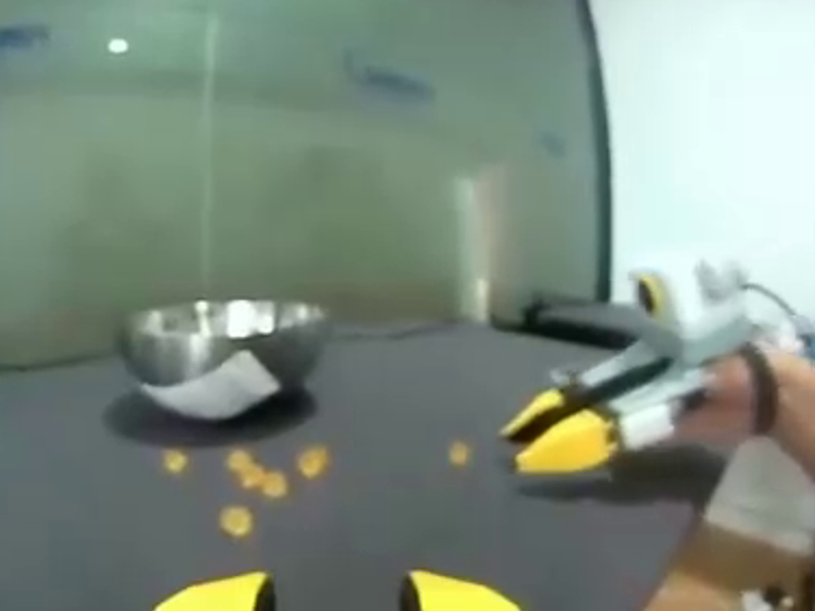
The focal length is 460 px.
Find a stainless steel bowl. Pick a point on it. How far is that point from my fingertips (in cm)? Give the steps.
Where the fingertips would meet: at (331, 534), depth ≈ 12.4 cm
Stainless steel bowl: at (174, 344), depth ≈ 32.2 cm
Ahead = object depth - fingertip depth = 32.2 - 12.4 = 19.8 cm
Right of the fingertips ≈ -11.8 cm
Down from the fingertips ≈ -5.9 cm
Straight-line distance = √(ahead² + right² + down²) = √(19.8² + (-11.8)² + (-5.9)²) = 23.8 cm
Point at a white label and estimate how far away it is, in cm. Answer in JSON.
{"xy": [242, 383], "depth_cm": 33.9}
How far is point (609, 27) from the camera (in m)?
1.039
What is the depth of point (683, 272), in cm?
22.2
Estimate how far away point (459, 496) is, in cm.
27.0
